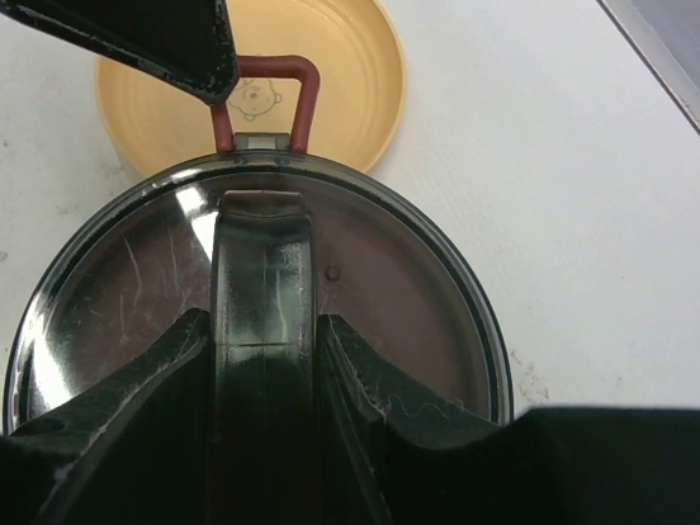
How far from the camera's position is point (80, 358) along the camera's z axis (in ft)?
0.497

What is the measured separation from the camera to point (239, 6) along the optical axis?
37.9cm

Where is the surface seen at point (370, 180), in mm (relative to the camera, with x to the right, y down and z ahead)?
(6, -26, 174)

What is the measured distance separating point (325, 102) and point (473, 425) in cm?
32.4

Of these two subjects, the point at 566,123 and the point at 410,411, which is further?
the point at 566,123

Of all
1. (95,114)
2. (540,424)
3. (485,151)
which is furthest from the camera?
(485,151)

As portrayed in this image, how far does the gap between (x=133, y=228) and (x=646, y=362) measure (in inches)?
13.28

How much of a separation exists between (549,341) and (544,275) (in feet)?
0.139

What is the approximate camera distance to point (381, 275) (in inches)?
6.72

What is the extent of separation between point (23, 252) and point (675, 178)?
1.439ft

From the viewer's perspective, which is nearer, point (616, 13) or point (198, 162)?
point (198, 162)

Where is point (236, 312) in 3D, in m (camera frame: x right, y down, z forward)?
(-0.025, 0.011, 0.119)

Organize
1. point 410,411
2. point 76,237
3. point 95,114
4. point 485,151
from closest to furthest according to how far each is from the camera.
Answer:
point 410,411 < point 76,237 < point 95,114 < point 485,151

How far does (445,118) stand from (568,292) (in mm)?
141

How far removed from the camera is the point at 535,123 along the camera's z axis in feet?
1.322

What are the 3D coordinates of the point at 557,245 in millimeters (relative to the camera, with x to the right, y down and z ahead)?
(134, -11, 383)

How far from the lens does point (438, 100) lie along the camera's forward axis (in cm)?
39.4

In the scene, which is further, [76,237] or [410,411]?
[76,237]

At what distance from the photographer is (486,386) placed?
165 mm

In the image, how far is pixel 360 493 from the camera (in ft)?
0.269

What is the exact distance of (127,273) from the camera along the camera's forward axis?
157mm

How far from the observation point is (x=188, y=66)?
15.1cm

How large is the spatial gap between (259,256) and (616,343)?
31.6 cm
